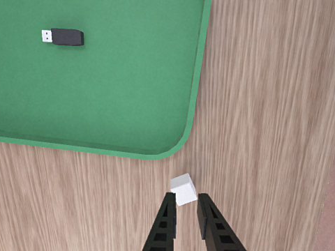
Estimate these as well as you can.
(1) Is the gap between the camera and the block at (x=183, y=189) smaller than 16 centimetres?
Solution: no
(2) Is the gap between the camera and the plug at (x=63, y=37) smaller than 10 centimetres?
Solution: no
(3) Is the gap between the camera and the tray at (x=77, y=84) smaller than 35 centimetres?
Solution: yes
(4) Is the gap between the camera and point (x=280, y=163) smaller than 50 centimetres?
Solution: yes
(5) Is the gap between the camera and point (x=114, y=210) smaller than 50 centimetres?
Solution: yes
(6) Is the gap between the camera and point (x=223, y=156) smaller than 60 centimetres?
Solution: yes
